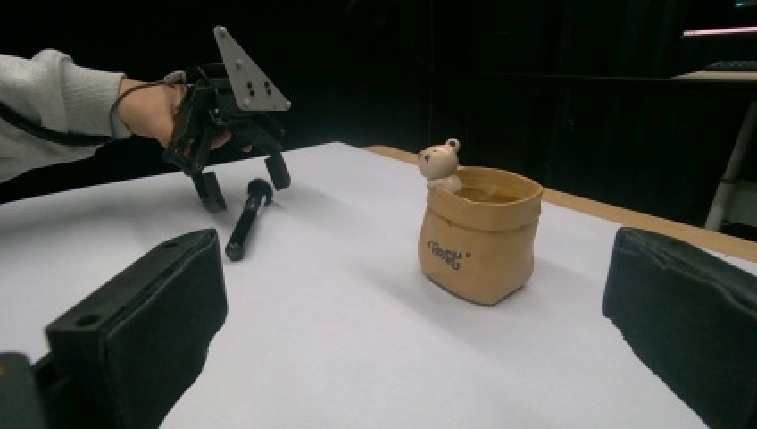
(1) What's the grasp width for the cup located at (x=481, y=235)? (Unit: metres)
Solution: 0.076 m
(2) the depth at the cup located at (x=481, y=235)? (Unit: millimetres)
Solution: 249 mm
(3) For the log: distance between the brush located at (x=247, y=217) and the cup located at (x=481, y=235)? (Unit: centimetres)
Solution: 23.9 cm
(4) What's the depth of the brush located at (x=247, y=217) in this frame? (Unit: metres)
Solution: 0.385 m
